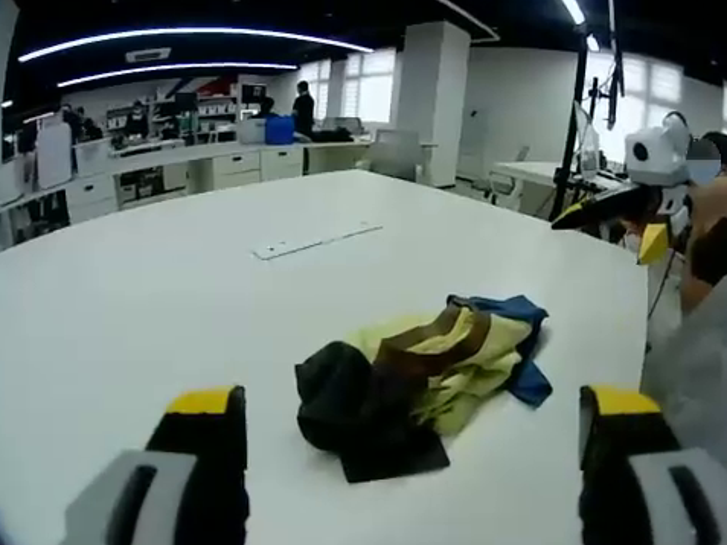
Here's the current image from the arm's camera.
Of the pair the thin flat white strip near x=317, y=241 and the crumpled garment near x=425, y=361, the one farther out is the thin flat white strip.
The point at x=491, y=248 sits 621 mm from the camera.
Between the point at x=166, y=262 and the white table near x=137, y=309, the one that comes first in depth is the white table near x=137, y=309.
Measured from the camera, the point at x=550, y=399 is 266 mm away.
Of the point at x=627, y=86 and the point at x=262, y=73, the one nearer the lens is the point at x=627, y=86.
Taking depth into account, the point at x=627, y=86 and the crumpled garment near x=425, y=361 are 5206 mm apart.
